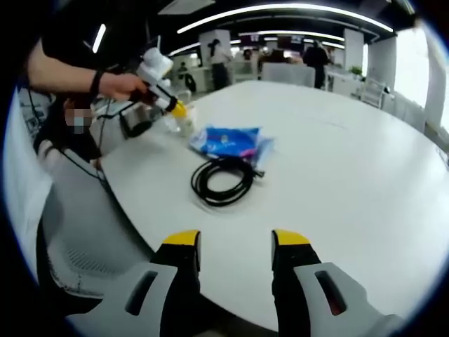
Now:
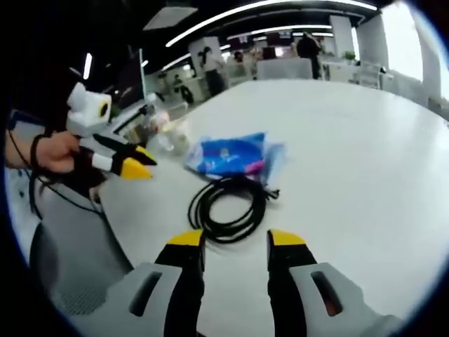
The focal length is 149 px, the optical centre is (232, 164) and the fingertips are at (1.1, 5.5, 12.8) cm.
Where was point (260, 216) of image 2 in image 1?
[247, 189]
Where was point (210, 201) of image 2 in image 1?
[208, 175]
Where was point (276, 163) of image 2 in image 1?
[264, 153]
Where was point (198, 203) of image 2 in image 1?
[199, 176]
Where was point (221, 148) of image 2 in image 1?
[222, 135]
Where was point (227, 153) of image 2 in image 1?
[226, 139]
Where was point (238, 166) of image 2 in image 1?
[234, 150]
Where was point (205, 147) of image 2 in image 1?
[209, 133]
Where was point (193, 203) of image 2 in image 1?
[194, 174]
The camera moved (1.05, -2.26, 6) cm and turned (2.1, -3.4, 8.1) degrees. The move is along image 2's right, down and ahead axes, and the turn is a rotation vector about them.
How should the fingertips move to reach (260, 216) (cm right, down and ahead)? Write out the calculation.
Same point in image 1: (247, 189)
Lens distortion: too large to triangulate
Depth ≈ 17.4 cm
Right of the camera ≈ 3.5 cm
Down from the camera ≈ 6.5 cm
Offset = (right, down, depth) − fingertips = (3.5, 6.5, 17.4) − (1.1, 5.5, 12.8) = (2.4, 1.0, 4.6) cm
Between the fingers? no
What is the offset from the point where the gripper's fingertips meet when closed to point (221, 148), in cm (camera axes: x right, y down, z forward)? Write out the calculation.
Same point in image 1: (222, 135)
Lens distortion: small
Without the rotation = (222, 135) rotated by (-2.1, 3.4, -8.1) degrees = (227, 142)
Parallax in x = 227 − 221 = 6 px, too small to triangulate
Depth ≈ 29.2 cm
Right of the camera = (x − centre x) × depth / focal length = (221 − 232) × 29.2 / 149 = -2.2 cm
Down from the camera = (y − centre y) × depth / focal length = (148 − 164) × 29.2 / 149 = -3.1 cm
Offset = (right, down, depth) − fingertips = (-2.2, -3.1, 29.2) − (1.1, 5.5, 12.8) = (-3.3, -8.6, 16.4) cm
Between the fingers? no
